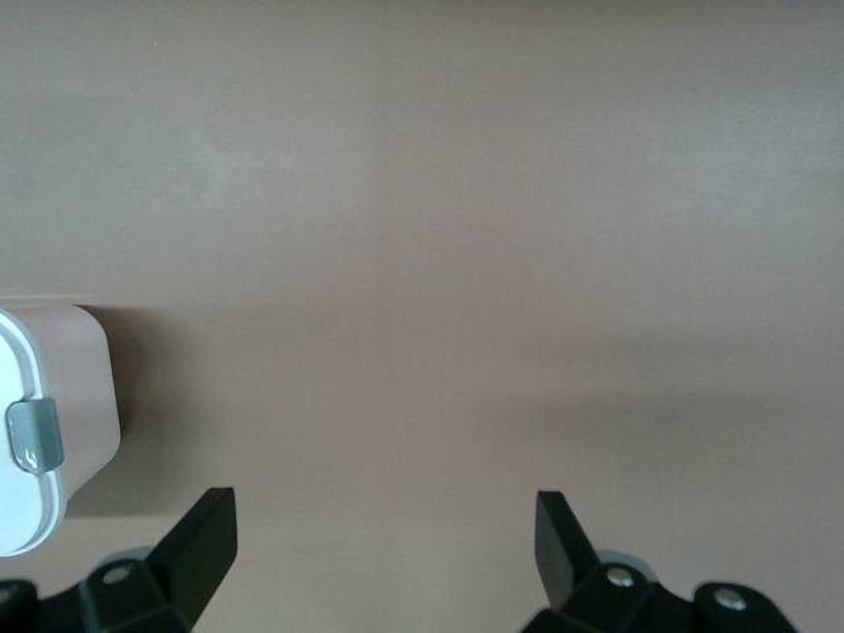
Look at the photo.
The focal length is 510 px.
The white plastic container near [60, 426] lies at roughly 0.462m from the camera.
